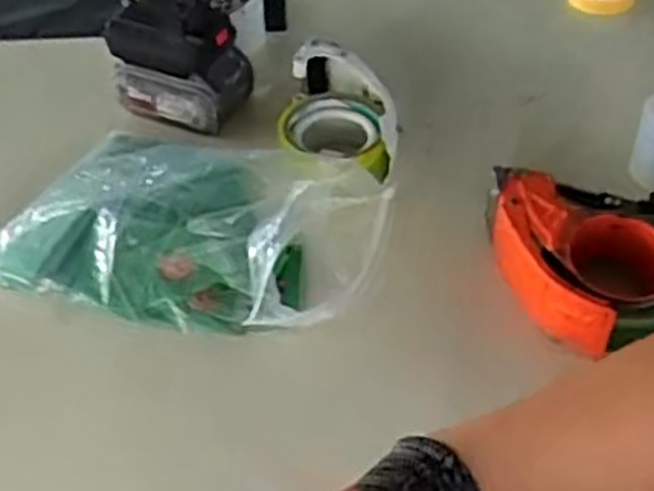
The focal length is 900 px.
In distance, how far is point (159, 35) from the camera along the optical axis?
29.70 inches

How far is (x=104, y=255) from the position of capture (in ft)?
2.097

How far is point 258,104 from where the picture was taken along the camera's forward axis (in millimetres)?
835

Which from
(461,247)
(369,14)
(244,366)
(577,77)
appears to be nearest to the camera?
(244,366)

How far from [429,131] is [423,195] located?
8.0cm

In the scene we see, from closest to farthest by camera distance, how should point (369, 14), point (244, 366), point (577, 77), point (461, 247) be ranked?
point (244, 366) < point (461, 247) < point (577, 77) < point (369, 14)

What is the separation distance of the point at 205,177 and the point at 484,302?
0.232 meters

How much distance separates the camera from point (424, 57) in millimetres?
872

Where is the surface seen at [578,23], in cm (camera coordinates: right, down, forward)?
(23.8, -21.0, 85.2)

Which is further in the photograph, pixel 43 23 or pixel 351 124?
pixel 43 23

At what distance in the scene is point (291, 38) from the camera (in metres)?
0.879

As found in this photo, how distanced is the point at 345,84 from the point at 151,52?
0.545 ft

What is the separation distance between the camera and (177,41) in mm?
750

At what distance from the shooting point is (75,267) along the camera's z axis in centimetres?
64.8

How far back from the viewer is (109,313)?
2.106 feet

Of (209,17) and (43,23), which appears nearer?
(209,17)

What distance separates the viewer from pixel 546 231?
62.0 cm

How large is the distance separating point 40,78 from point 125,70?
0.328ft

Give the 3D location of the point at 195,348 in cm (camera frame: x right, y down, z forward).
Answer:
(-9.3, 7.3, 64.5)

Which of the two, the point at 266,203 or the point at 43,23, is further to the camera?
the point at 43,23

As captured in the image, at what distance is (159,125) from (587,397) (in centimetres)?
50.3

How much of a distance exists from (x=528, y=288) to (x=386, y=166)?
0.167 m

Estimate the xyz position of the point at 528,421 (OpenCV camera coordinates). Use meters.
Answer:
(0.094, 0.082, 0.421)
